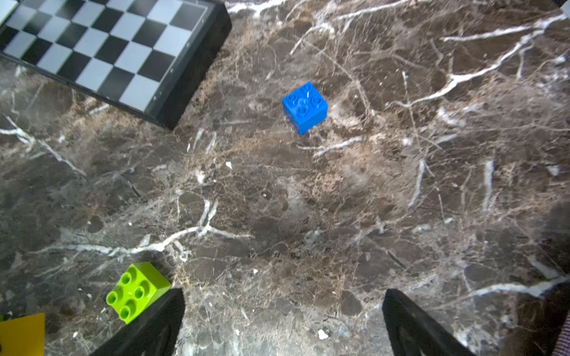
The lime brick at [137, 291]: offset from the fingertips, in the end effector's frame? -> 116 millimetres left, 55 millimetres down, 42 millimetres forward.
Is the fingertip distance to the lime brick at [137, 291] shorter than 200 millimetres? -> Yes.
